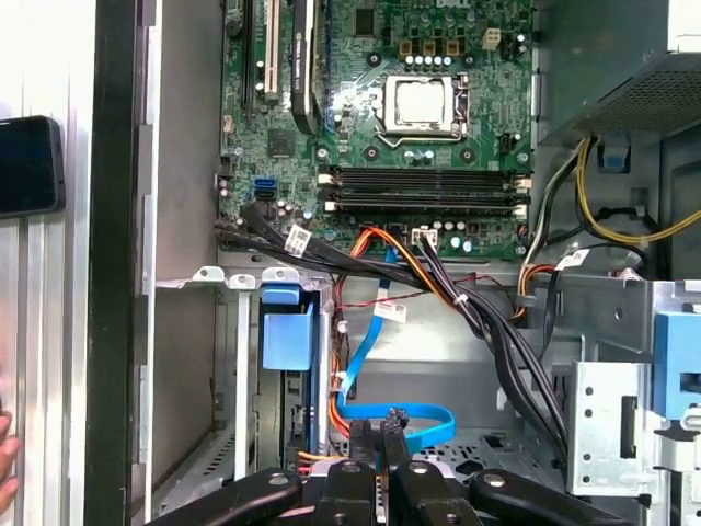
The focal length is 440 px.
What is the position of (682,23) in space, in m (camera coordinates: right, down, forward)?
(0.152, -0.112, 0.196)

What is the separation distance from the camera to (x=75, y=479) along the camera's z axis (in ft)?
1.194

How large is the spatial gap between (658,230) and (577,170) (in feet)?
0.303

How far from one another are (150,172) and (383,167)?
192mm

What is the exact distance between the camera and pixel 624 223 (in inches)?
13.55

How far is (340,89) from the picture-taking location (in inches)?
13.48

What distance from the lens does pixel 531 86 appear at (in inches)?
13.36

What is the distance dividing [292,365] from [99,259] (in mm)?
97

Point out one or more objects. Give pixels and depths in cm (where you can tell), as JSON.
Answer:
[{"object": "disk", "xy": [287, 327], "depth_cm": 20.3}, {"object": "looped blue data cable", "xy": [438, 412]}]

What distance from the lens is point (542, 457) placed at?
1.020 ft

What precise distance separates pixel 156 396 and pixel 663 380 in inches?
10.05

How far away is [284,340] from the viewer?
203 mm

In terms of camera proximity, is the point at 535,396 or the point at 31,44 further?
the point at 31,44

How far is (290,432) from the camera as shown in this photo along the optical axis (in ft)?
0.684

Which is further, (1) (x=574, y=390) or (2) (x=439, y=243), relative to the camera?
(2) (x=439, y=243)

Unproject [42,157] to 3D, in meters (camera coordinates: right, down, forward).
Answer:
(-0.250, -0.091, 0.350)

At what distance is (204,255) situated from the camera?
0.320 meters

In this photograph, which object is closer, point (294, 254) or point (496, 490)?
point (496, 490)
